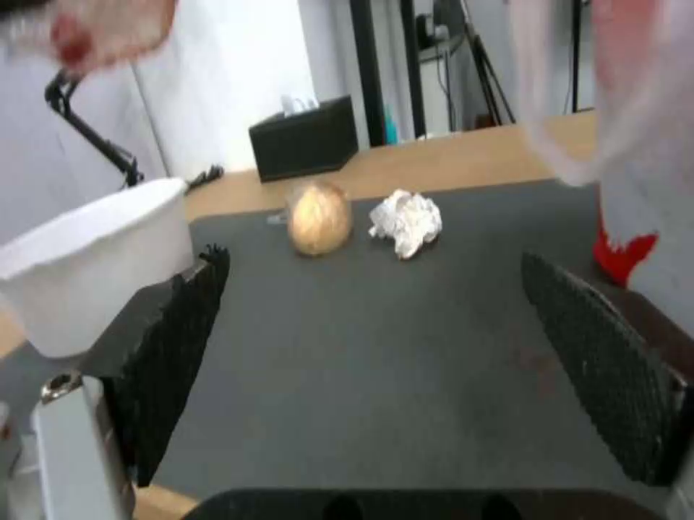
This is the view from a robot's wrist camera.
From the camera, how far is the spot at (466,193)?
about 472 mm

The spot at (282,342) and the spot at (452,201): which is further from the camera?
the spot at (452,201)

Ranking the spot at (504,100) and the spot at (266,315) by distance from the camera, which comes out farther?
the spot at (504,100)

Which one is more in the foreground, the spot at (253,397) or the spot at (506,219)?
the spot at (253,397)

I want to know how far the spot at (266,315) is from the spot at (466,193).
about 288 mm

